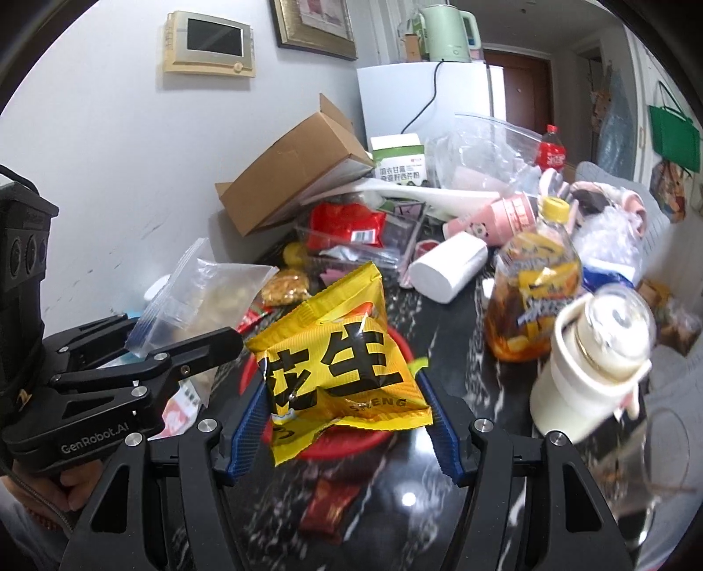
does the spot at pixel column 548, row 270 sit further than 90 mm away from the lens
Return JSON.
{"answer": true}
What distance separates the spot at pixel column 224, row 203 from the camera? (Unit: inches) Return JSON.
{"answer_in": 16.5}
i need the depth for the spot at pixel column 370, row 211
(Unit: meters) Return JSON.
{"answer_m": 0.473}
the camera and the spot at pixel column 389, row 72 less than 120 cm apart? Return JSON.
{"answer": true}
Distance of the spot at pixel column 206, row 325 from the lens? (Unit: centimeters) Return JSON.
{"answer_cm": 13.5}
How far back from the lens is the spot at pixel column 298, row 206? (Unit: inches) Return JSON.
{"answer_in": 19.0}
